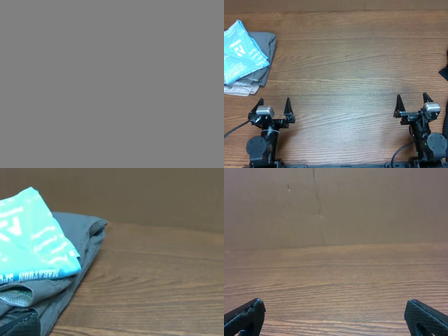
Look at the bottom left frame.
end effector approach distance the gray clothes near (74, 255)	20.2 cm
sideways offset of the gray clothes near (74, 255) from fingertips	9.9 cm to the left
